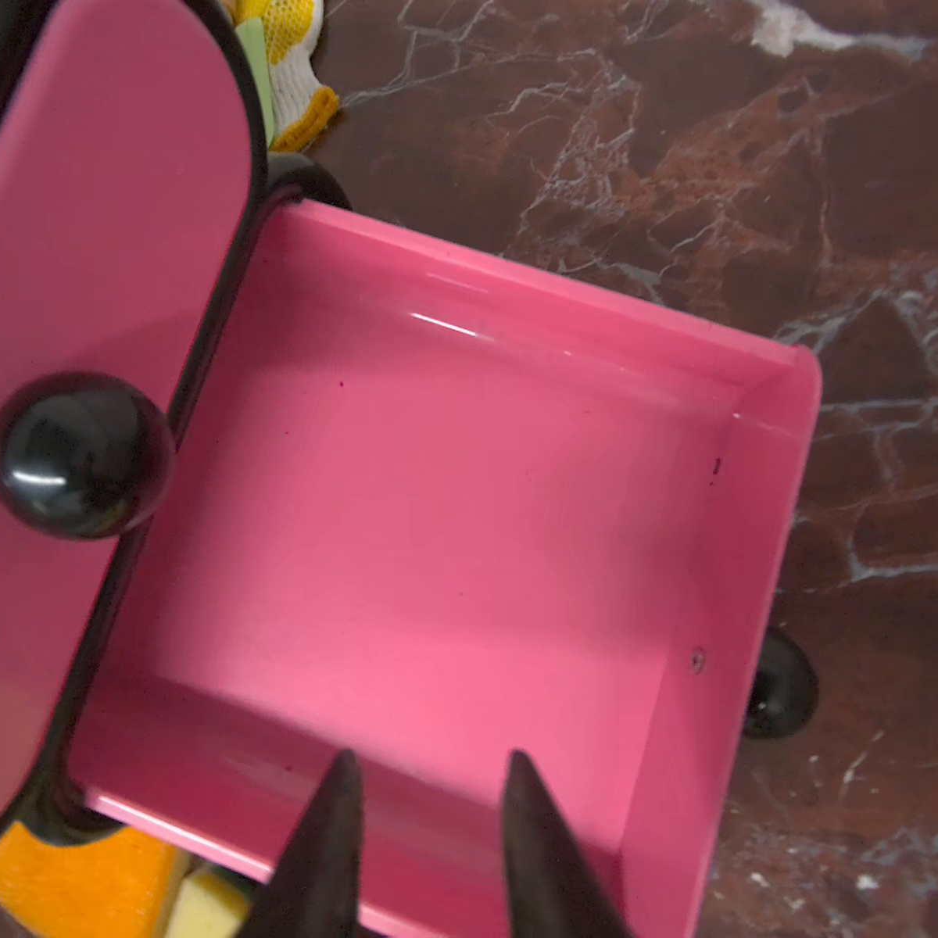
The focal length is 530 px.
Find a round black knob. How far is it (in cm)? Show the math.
Position in the image: (81, 441)
Edges: (80, 373), (80, 538)
Size in the image = 538 − 373 = 165 px
Actual size ≈ 2.8 cm
Depth = focal length × actual size / size in the image = 530 × 2.8 / 165 = 9.0 cm
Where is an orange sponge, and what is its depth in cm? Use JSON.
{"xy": [97, 890], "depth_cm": 23.3}
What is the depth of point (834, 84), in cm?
21.7
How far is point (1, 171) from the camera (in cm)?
8.5
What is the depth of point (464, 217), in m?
0.264
